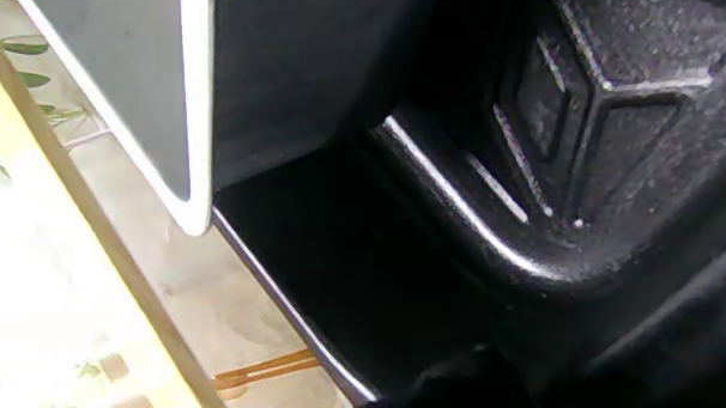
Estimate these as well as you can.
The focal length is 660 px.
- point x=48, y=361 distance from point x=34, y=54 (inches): 17
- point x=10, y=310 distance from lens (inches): 30
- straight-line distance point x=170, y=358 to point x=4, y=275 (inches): 25
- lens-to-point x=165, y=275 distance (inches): 33
